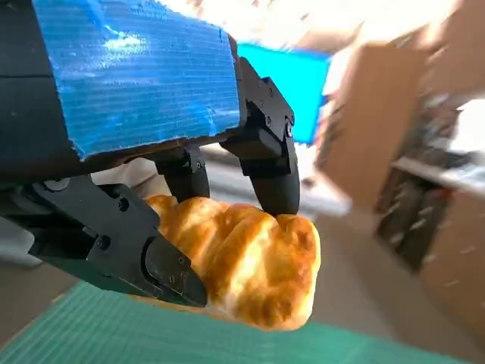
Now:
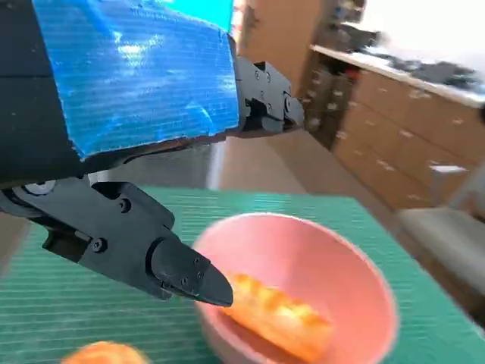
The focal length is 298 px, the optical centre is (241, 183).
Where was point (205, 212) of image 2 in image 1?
[253, 345]
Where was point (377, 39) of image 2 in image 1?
[473, 161]
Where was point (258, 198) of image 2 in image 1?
[327, 336]
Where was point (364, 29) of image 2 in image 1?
[455, 149]
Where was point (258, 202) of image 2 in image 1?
[327, 342]
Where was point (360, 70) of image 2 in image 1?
[452, 192]
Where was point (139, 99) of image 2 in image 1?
on the gripper
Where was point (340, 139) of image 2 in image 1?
[429, 263]
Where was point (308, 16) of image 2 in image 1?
[392, 134]
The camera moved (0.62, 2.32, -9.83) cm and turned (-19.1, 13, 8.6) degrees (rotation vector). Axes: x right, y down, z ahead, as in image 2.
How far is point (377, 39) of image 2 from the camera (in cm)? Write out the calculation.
Match in image 1: (473, 161)
Lens distortion: small
With the camera's turn undone = (473, 161) rotated by (19.1, -13, -8.6) degrees = (383, 36)
Disparity in x = 383 - 377 = 6 px, too small to triangulate
Depth by eye ≈ 263.0 cm
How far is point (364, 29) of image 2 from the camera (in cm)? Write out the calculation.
Match in image 1: (455, 149)
Lens distortion: small
With the camera's turn undone = (455, 149) rotated by (19.1, -13, -8.6) degrees = (368, 24)
Disparity in y = 24 - 29 = -5 px, too small to triangulate
Depth by eye ≈ 272.0 cm
